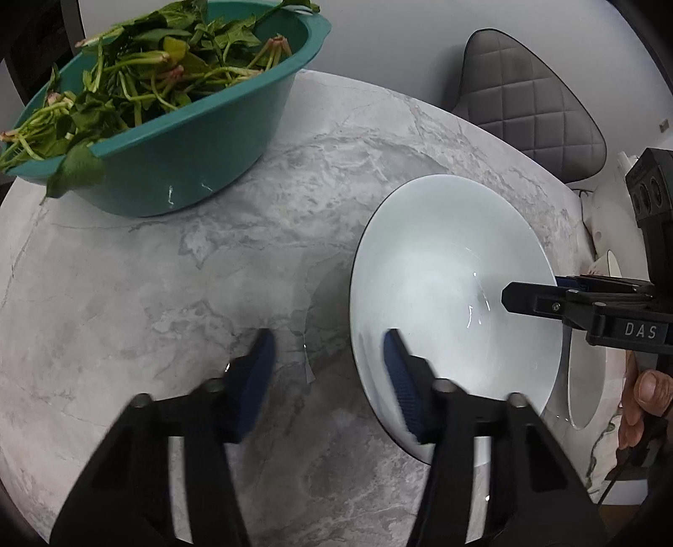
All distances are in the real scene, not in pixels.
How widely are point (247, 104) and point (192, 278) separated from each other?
0.109 metres

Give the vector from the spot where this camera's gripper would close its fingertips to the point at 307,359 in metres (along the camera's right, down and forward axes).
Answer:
(-0.015, 0.020, 0.025)

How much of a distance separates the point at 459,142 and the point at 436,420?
296 mm

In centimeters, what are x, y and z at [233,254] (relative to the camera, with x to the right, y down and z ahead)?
(-6.4, -1.2, 15.9)

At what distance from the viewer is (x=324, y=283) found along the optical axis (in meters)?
0.168

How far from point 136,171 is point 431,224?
0.170 m

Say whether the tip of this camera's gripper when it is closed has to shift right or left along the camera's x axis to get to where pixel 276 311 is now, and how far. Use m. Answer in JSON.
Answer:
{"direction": "left", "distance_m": 0.034}

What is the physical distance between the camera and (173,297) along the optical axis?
14.2 centimetres

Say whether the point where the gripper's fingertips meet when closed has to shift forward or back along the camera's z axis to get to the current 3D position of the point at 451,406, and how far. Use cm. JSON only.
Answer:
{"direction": "back", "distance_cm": 6.7}

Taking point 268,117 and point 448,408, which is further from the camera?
point 268,117

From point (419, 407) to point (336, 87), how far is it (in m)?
0.293

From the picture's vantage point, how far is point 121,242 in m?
0.141

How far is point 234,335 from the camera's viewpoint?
146 mm

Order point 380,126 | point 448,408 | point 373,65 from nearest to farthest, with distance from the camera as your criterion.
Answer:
point 448,408 → point 380,126 → point 373,65

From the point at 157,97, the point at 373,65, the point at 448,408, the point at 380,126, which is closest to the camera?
the point at 448,408

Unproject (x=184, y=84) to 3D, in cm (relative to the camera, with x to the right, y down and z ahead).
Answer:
(-9.0, -11.5, 10.6)

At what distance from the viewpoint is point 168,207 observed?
0.466 ft

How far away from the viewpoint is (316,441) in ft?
0.472

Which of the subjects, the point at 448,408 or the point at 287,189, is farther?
the point at 287,189

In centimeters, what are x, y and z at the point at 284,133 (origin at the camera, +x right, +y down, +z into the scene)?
(-4.1, -12.0, 19.6)

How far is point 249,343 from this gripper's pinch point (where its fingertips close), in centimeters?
5.4

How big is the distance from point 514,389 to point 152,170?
0.269 m

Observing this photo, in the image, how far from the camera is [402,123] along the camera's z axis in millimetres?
234

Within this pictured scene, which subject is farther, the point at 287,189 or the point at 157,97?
the point at 287,189

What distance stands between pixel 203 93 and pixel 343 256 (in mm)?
152

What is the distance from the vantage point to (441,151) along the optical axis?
23.6cm

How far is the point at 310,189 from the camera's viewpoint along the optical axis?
0.186 metres
